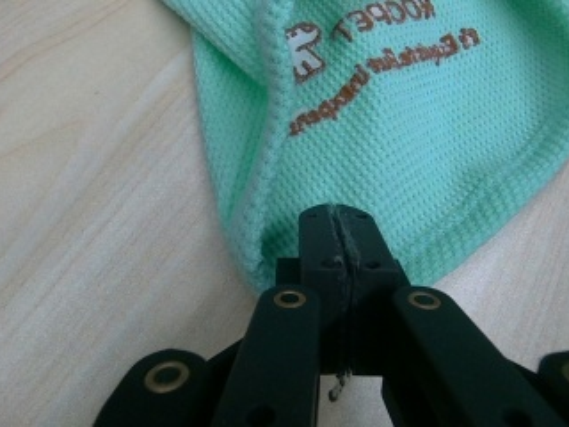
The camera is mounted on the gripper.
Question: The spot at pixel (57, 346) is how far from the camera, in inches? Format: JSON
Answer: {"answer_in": 4.0}

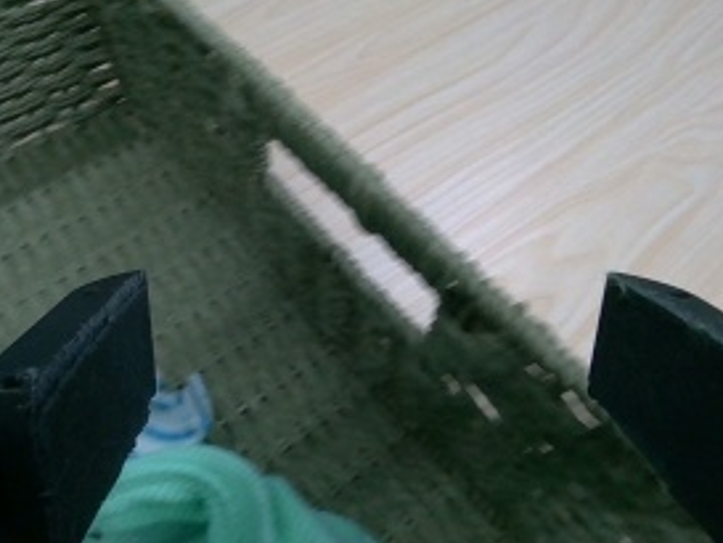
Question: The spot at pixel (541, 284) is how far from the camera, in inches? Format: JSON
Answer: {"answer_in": 10.7}

